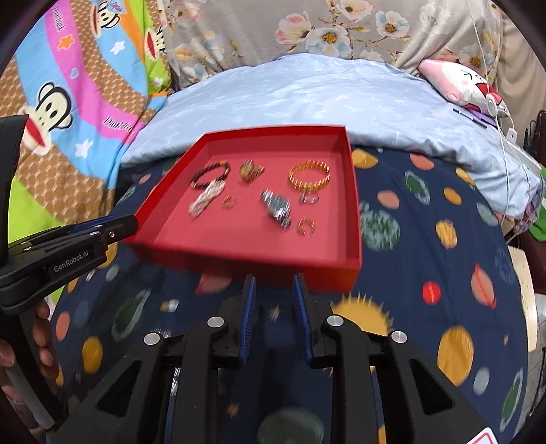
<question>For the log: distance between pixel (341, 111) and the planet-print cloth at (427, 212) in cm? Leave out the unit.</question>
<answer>26.7</answer>
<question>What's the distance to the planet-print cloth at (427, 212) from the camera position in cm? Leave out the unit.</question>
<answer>21.4</answer>
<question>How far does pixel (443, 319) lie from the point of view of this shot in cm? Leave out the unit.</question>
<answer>13.3</answer>
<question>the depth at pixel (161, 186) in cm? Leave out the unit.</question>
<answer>25.0</answer>
